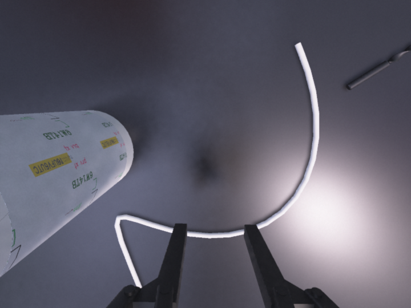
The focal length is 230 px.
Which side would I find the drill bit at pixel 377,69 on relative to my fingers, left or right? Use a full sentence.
In the photo, the drill bit at pixel 377,69 is found to the right of the gripper.
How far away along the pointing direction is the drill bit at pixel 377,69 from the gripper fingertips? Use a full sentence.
The gripper's remaining advance to be level with the drill bit at pixel 377,69 is 3.3 centimetres.
